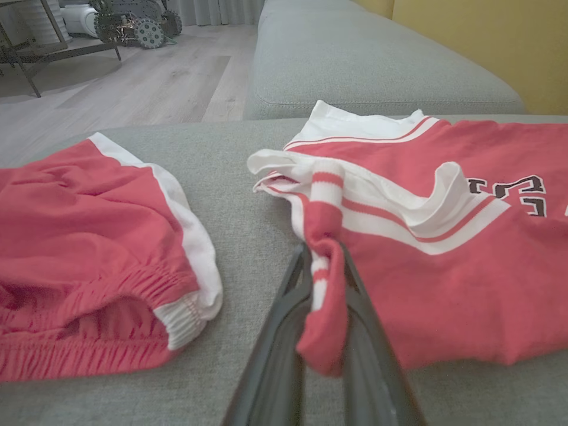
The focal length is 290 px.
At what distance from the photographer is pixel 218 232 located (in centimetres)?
20.2

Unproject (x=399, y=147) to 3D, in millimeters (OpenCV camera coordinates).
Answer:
(108, -62, 262)

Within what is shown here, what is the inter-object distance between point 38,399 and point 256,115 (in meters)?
0.50

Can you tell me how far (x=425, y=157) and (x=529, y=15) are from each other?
62.0cm

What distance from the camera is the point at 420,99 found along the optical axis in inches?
20.08

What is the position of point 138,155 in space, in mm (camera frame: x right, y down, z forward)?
(-142, -57, 304)

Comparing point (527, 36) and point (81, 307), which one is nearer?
point (81, 307)

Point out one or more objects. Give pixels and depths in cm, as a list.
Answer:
- jersey (532, 265): 14.0 cm
- yellow backrest (532, 47): 54.4 cm

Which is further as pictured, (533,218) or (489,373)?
(533,218)

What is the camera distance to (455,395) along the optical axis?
116 mm

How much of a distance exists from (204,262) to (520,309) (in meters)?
0.16

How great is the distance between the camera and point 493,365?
12.2 cm

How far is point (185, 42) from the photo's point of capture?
2.49m

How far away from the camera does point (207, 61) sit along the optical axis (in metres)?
2.01

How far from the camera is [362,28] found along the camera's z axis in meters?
0.90

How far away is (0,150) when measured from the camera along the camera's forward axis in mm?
1166

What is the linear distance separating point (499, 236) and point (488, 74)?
0.64 metres

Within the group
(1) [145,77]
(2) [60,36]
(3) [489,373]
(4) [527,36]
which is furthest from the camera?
(2) [60,36]
